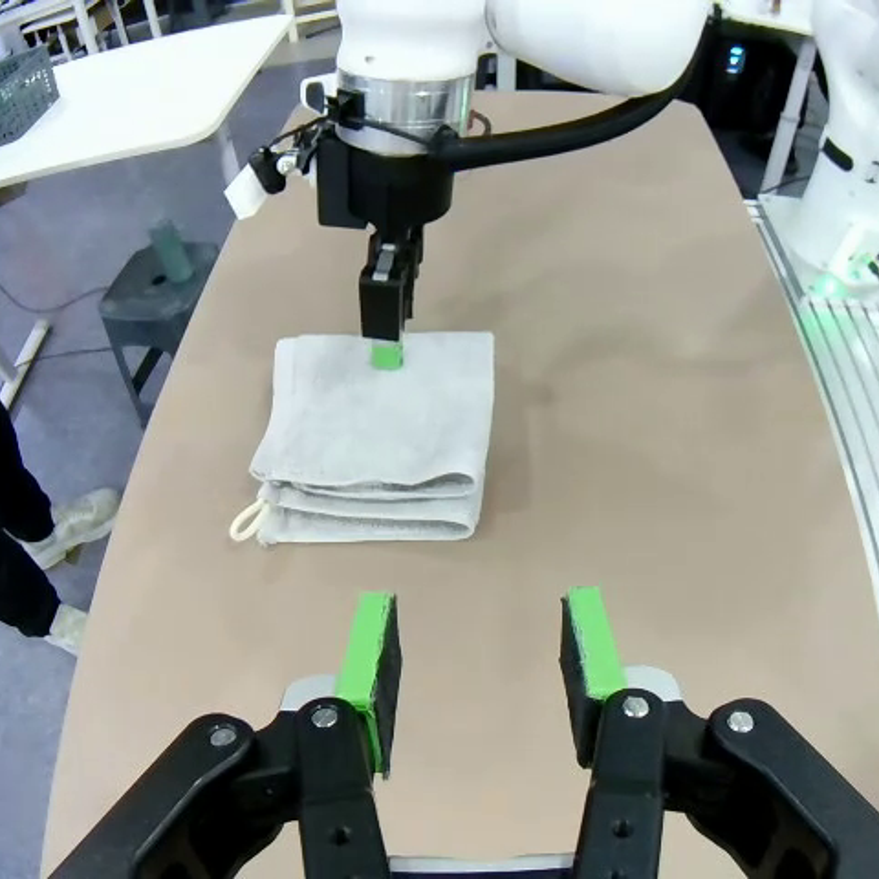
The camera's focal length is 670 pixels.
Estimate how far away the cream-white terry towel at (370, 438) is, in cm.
54.1
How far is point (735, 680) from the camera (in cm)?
40.8
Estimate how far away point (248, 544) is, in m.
0.475
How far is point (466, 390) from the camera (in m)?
0.534
